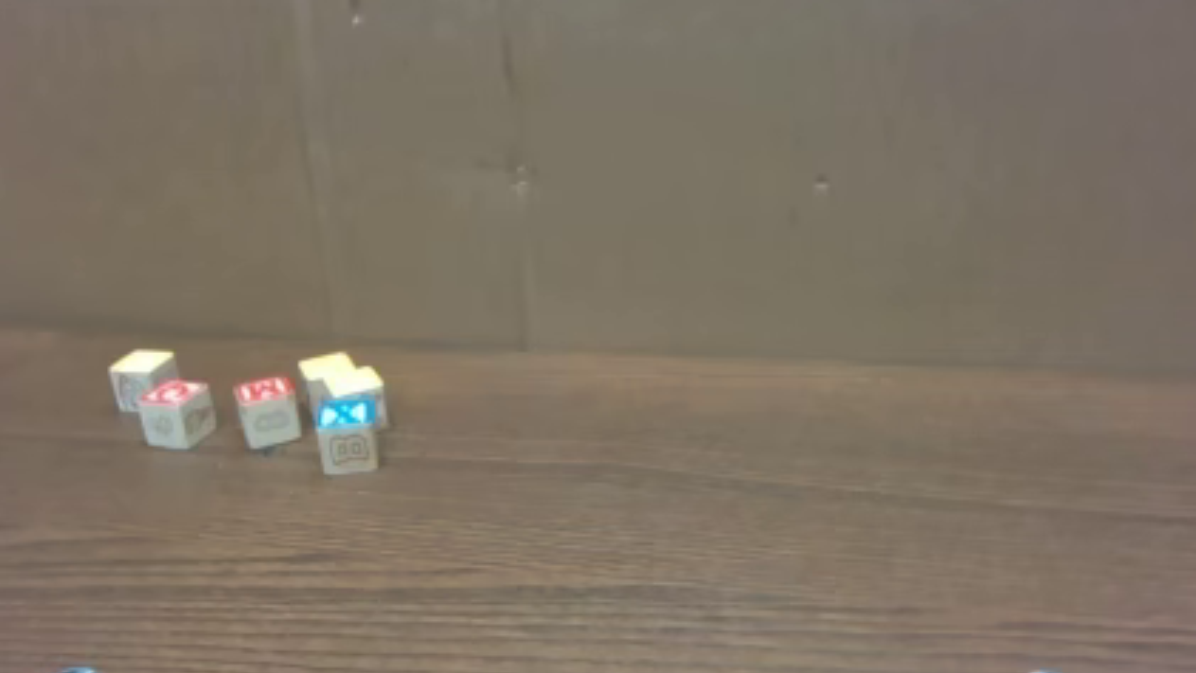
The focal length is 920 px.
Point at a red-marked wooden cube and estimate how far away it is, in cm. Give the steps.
Location: (174, 407)
Endpoints: (140, 414), (214, 414)
Size in pixels = 214 - 140 = 74 px
Physical size ≈ 4.1 cm
Distance from the camera = focal length · physical size / size in pixels = 920 · 4.1 / 74 = 51.0 cm
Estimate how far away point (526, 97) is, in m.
0.589
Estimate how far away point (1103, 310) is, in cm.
57.1
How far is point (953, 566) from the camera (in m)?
0.412
